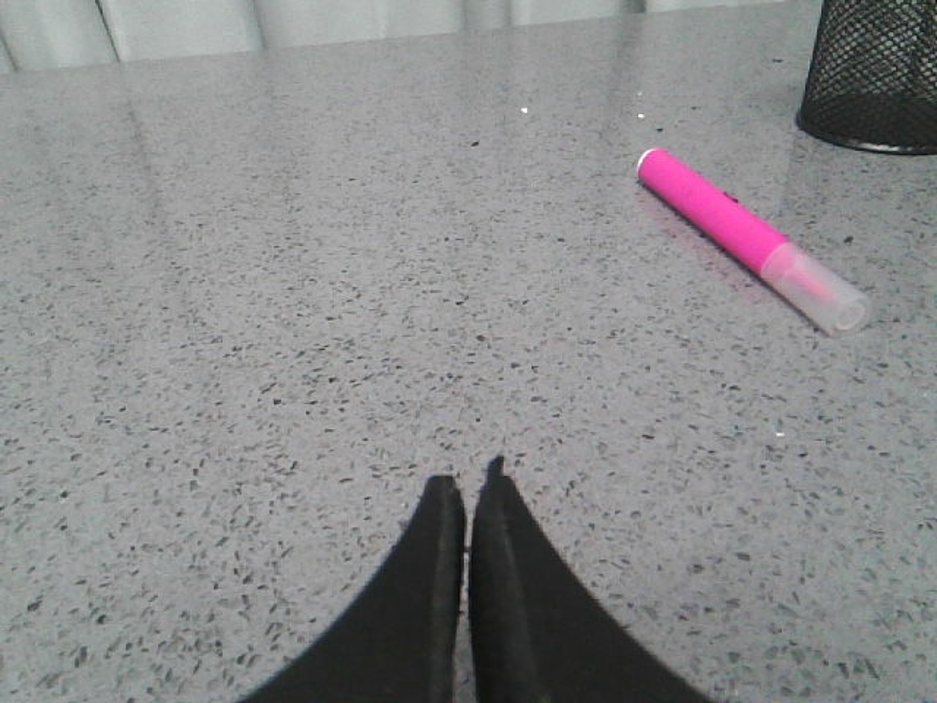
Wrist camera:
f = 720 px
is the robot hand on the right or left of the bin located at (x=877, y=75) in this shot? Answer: left
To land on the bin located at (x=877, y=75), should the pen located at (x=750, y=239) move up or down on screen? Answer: up
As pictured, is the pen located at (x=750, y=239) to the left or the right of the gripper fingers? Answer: right
